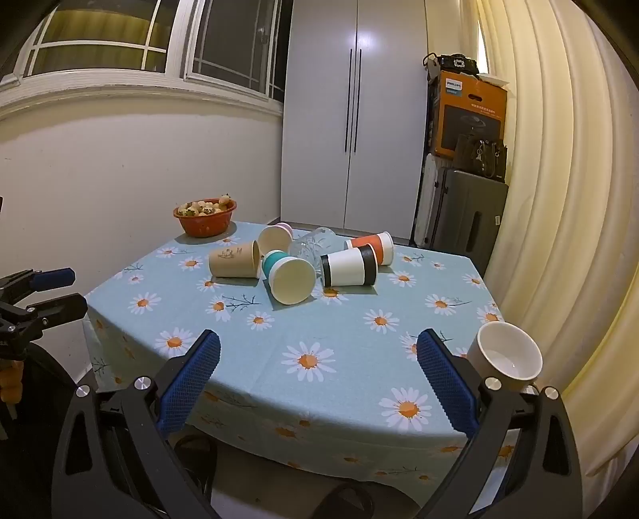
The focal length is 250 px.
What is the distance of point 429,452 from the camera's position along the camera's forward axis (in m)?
0.197

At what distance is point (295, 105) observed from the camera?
1.493m

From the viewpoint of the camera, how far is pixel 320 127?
5.010ft

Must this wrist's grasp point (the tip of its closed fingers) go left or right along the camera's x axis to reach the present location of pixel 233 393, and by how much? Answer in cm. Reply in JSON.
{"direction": "left", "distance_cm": 9.5}

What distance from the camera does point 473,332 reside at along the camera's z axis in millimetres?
328

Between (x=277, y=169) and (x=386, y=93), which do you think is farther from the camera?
(x=277, y=169)

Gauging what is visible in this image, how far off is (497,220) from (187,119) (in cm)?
154.4

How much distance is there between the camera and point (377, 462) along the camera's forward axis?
23.3 centimetres

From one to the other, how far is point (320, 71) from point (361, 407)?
6.163ft

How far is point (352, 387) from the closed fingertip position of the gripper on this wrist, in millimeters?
164

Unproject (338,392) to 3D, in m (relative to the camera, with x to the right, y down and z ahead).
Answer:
(0.024, 0.140, 0.245)

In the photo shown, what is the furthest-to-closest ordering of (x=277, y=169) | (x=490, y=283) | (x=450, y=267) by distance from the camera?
(x=277, y=169) → (x=490, y=283) → (x=450, y=267)

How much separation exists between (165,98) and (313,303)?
924mm

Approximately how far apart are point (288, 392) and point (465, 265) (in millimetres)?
531

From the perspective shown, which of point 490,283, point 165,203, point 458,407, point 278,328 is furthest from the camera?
point 490,283

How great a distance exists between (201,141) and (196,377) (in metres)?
1.141

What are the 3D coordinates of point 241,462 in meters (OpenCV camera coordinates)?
(-0.191, 0.501, 0.452)

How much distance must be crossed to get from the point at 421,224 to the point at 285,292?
142.1 cm

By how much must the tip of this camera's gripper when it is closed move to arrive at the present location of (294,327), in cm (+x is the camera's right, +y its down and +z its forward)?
(-3.2, 5.2, 21.1)

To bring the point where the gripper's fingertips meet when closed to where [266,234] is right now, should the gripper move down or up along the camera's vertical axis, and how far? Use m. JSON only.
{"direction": "up", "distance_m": 0.100}

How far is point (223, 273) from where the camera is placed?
0.423 metres

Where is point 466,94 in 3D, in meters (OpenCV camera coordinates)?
(0.844, -0.961, 0.928)

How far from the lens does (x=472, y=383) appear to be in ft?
0.212

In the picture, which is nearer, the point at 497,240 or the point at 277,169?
the point at 497,240

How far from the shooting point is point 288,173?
173.6 centimetres

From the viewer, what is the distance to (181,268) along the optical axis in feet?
1.522

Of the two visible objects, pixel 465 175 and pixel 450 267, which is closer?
pixel 450 267
